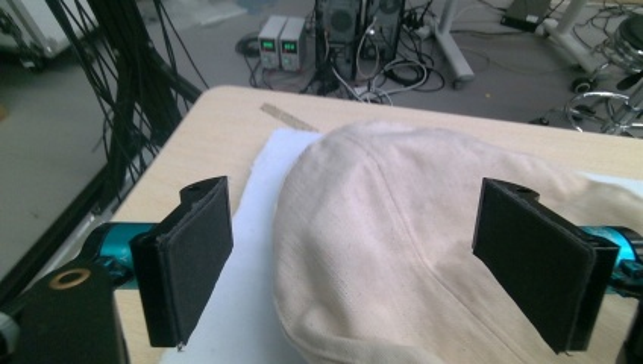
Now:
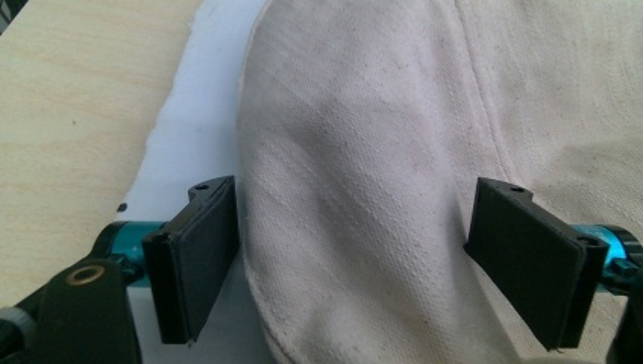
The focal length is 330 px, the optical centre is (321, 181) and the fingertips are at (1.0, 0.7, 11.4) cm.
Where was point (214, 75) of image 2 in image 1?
[262, 199]
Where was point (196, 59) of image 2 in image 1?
[252, 189]
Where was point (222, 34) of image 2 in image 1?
[268, 174]
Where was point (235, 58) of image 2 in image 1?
[274, 189]
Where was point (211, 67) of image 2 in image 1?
[261, 194]
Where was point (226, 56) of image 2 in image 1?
[269, 187]
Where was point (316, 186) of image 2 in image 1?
[306, 258]
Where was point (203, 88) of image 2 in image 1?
[256, 207]
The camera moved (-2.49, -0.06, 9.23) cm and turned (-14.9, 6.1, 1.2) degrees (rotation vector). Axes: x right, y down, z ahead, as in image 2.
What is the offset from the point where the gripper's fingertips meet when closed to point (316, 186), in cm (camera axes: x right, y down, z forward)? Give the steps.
Same point in image 1: (306, 258)
Lens distortion: small
With the camera's turn undone = (306, 258) rotated by (14.9, -6.1, -1.2) degrees = (272, 172)
Disparity in x = 272 − 316 = -44 px
Pixels from centre = 272 − 321 = -49 px
Depth = (focal length × move right − pixels from centre × move ahead) / disparity = (330 × (-2.49) − (-49) × 9.23) / (-44) = (-821.7 − (-452.27)) / (-44) = -369.43 / (-44) = 8.4 cm
Right of the camera = (x − centre x) × depth / focal length = (316 − 321) × 8.4 / 330 = -0.1 cm
Down from the camera = (y − centre y) × depth / focal length = (186 − 181) × 8.4 / 330 = 0.1 cm
Offset = (right, down, depth) − fingertips = (-0.1, 0.1, 8.4) − (1.0, 0.7, 11.4) = (-1.1, -0.6, -3.0) cm
Is that point where the fingertips would close? maybe
